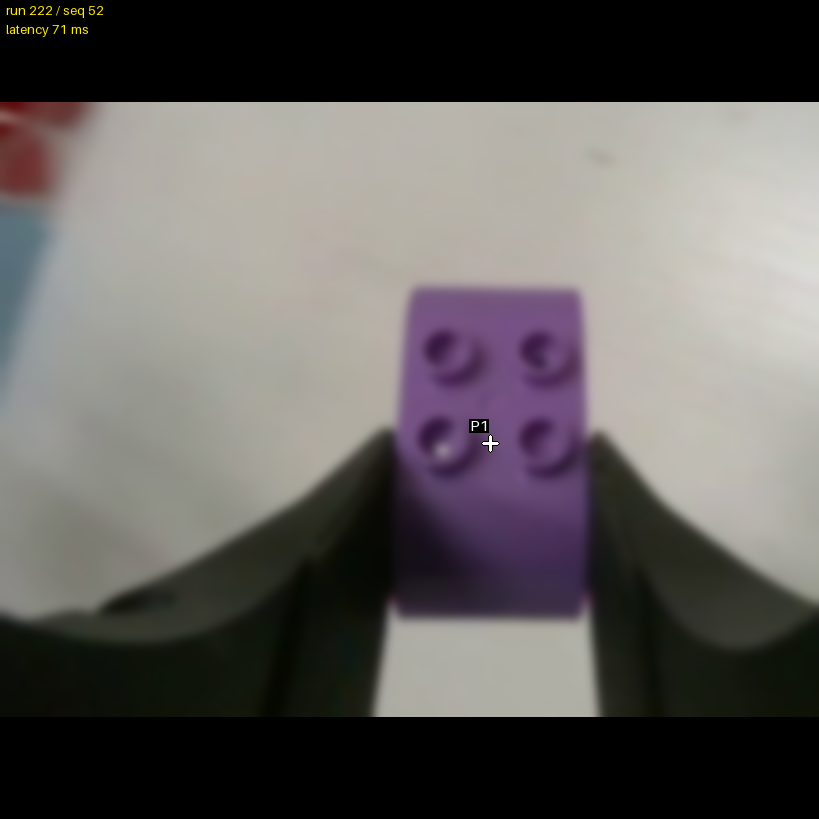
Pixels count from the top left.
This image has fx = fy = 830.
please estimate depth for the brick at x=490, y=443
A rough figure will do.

131 millimeters

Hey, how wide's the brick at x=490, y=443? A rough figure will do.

30 millimeters

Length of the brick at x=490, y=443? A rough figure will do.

54 millimeters

